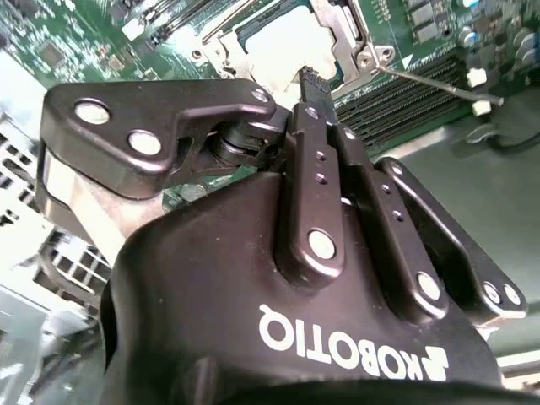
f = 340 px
For this image, determine the depth of the chip located at 282,43. -> 18.0cm
Give the range difference of the surface at 347,61 relative to the surface at 402,256. -> 11.6cm
Need depth of the surface at 451,345 from the camera. -> 6.9cm
Give the depth of the surface at 410,133 relative to the camera. -> 22.3cm
I wonder if the surface at 26,164 is further away from the camera than the surface at 82,105. -> Yes
